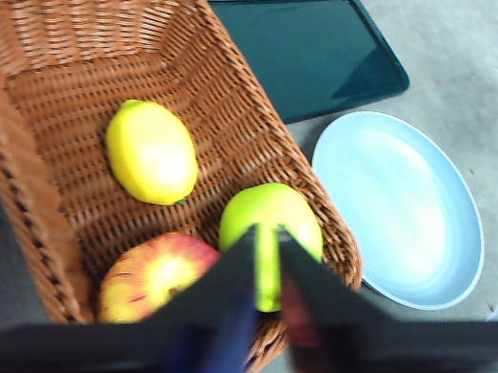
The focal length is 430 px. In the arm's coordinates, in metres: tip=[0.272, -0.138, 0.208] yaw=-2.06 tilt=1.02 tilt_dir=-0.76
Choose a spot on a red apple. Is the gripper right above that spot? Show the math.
Red apple: at (153, 273)
Spot straight below the gripper: (147, 350)
Offset right in the picture ≈ -0.014 m
Offset up in the picture ≈ 0.023 m
Picture right, in the arm's axes = (cos(yaw), sin(yaw)) = (cos(-2.06), sin(-2.06)) = (-0.470, -0.883)
Picture up, in the arm's axes = (-sin(yaw), cos(yaw)) = (0.883, -0.470)
Move = offset right · picture right + offset up · picture up = -0.014 · (-0.470, -0.883) + 0.023 · (0.883, -0.470) = (0.027, 0.002) m
Target = tip + move = (0.272, -0.138) + (0.027, 0.002) = (0.299, -0.136) m
Distance to move = √(0.027² + 0.002²) = 0.027 m
Lined up (within 0.02 m)? 0.027 ≥ 0.02, so no
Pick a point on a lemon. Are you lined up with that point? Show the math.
Lemon: at (151, 152)
Spot straight below the gripper: (147, 350)
Offset right in the picture ≈ -0.025 m
Offset up in the picture ≈ 0.104 m
Picture right, in the arm's axes = (cos(yaw), sin(yaw)) = (cos(-2.06), sin(-2.06)) = (-0.470, -0.883)
Picture up, in the arm's axes = (-sin(yaw), cos(yaw)) = (0.883, -0.470)
Move = offset right · picture right + offset up · picture up = -0.025 · (-0.470, -0.883) + 0.104 · (0.883, -0.470) = (0.104, -0.027) m
Target = tip + move = (0.272, -0.138) + (0.104, -0.027) = (0.376, -0.165) m
Distance to move = √(0.104² + (-0.027)²) = 0.107 m
Lined up (within 0.02 m)? 0.107 ≥ 0.02, so no
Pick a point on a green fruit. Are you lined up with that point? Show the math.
Green fruit: at (272, 212)
Spot straight below the gripper: (147, 350)
Offset right in the picture ≈ 0.055 m
Offset up in the picture ≈ 0.073 m
Picture right, in the arm's axes = (cos(yaw), sin(yaw)) = (cos(-2.06), sin(-2.06)) = (-0.470, -0.883)
Picture up, in the arm's axes = (-sin(yaw), cos(yaw)) = (0.883, -0.470)
Move = offset right · picture right + offset up · picture up = 0.055 · (-0.470, -0.883) + 0.073 · (0.883, -0.470) = (0.039, -0.083) m
Target = tip + move = (0.272, -0.138) + (0.039, -0.083) = (0.311, -0.221) m
Distance to move = √(0.039² + (-0.083)²) = 0.092 m
Lined up (within 0.02 m)? 0.092 ≥ 0.02, so no
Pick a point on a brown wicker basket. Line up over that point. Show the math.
Brown wicker basket: at (44, 34)
Spot straight below the gripper: (147, 350)
Offset right in the picture ≈ -0.112 m
Offset up in the picture ≈ 0.202 m
Picture right, in the arm's axes = (cos(yaw), sin(yaw)) = (cos(-2.06), sin(-2.06)) = (-0.470, -0.883)
Picture up, in the arm's axes = (-sin(yaw), cos(yaw)) = (0.883, -0.470)
Move = offset right · picture right + offset up · picture up = -0.112 · (-0.470, -0.883) + 0.202 · (0.883, -0.470) = (0.231, 0.004) m
Target = tip + move = (0.272, -0.138) + (0.231, 0.004) = (0.503, -0.134) m
Distance to move = √(0.231² + 0.004²) = 0.231 m
Lined up before moving (within 0.02 m)? 0.231 ≥ 0.02, so no
